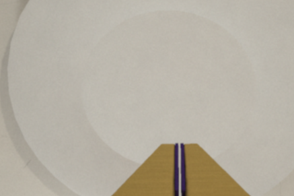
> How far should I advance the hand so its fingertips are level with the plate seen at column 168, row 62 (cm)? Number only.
9.9
